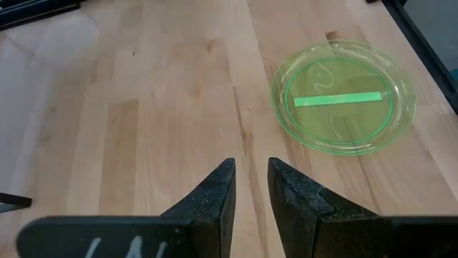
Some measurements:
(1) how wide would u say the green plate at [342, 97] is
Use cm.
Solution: I'd say 16.1 cm.
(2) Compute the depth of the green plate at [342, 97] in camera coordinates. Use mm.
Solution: Looks like 277 mm.
